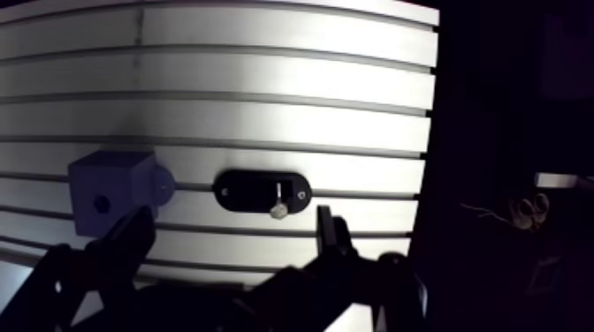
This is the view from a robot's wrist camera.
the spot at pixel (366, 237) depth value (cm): 39.4
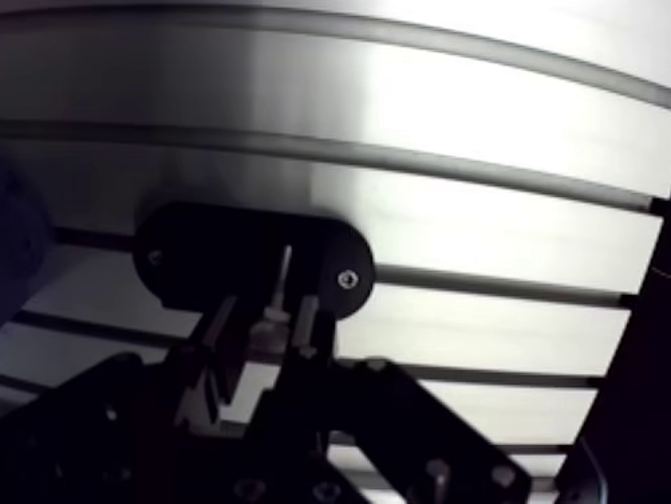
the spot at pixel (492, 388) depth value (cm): 24.3
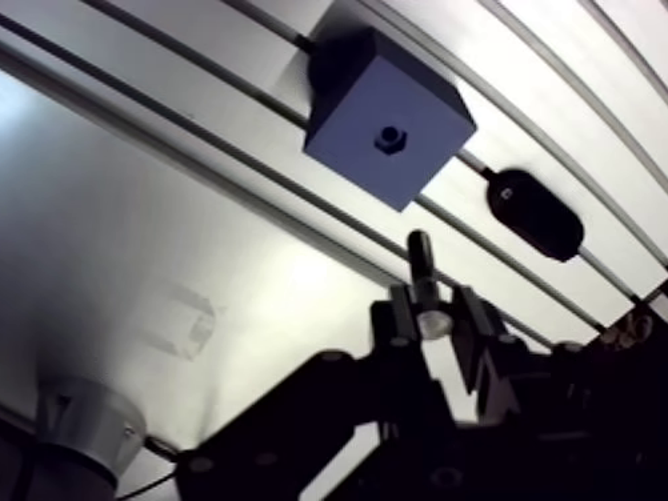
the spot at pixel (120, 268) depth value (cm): 43.6
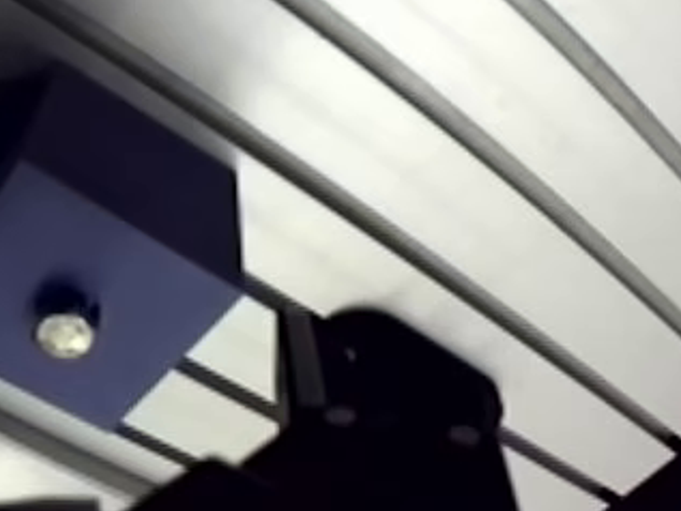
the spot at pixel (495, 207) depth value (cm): 31.5
